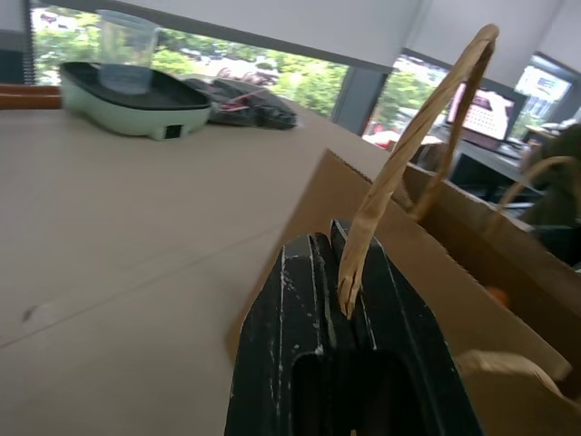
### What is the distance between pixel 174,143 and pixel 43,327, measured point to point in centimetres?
approx. 33cm

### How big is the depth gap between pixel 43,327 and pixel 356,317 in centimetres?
approx. 15cm

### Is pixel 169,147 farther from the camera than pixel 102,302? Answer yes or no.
yes

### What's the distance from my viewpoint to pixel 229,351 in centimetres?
approx. 23cm

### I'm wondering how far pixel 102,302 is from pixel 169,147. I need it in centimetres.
approx. 29cm

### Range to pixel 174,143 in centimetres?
approx. 49cm

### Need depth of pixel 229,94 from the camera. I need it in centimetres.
approx. 61cm

